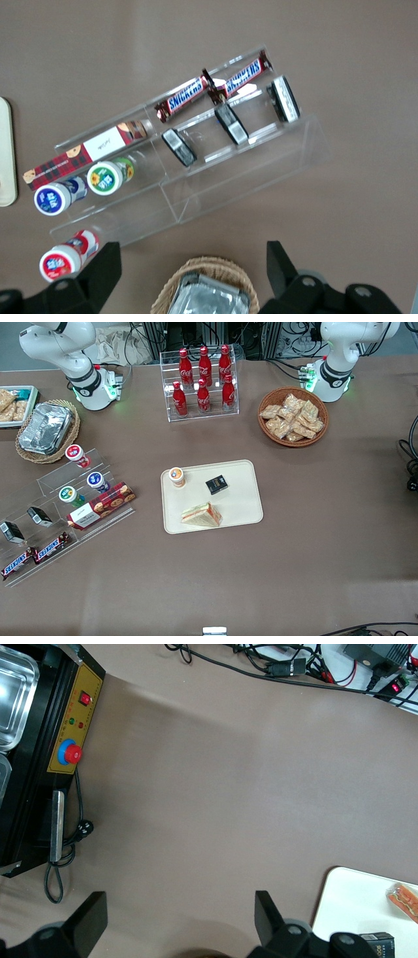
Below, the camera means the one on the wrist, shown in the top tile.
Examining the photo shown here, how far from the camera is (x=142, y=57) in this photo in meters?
0.56

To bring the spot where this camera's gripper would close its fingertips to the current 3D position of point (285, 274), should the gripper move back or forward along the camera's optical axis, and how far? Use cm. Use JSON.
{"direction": "back", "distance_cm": 5.1}

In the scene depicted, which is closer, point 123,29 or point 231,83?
point 231,83

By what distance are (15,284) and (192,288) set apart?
0.47m

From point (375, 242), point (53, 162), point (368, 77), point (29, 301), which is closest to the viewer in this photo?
point (29, 301)

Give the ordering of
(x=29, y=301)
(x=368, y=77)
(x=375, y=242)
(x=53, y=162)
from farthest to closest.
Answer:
(x=375, y=242)
(x=368, y=77)
(x=53, y=162)
(x=29, y=301)

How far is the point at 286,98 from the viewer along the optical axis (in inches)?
16.42

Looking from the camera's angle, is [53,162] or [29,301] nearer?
[29,301]

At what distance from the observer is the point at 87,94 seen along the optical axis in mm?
578

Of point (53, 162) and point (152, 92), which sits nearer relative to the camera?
point (53, 162)

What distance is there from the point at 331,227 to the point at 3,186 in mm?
795

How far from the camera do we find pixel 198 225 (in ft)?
1.97

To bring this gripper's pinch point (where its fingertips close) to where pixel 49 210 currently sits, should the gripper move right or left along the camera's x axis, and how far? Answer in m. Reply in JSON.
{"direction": "left", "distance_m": 0.271}

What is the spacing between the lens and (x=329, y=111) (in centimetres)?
55.3

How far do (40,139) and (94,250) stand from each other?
1.075 feet

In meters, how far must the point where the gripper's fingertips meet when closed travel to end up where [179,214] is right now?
0.46

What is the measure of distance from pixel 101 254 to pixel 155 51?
522 millimetres

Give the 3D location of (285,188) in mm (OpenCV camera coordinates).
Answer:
(168, 72, 579)

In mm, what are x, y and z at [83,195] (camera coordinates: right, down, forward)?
(-257, 77, 502)

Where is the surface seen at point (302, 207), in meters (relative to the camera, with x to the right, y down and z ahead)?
(0.211, 0.117, 0.582)

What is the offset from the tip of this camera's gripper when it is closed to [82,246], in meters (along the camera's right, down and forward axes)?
(-0.205, 0.095, 0.258)

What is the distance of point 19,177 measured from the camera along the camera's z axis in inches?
24.06

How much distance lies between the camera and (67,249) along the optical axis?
0.39 meters

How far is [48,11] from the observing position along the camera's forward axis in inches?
22.06

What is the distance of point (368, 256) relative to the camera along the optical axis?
1.927 ft

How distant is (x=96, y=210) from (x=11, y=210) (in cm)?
23.0

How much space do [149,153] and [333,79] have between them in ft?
1.45
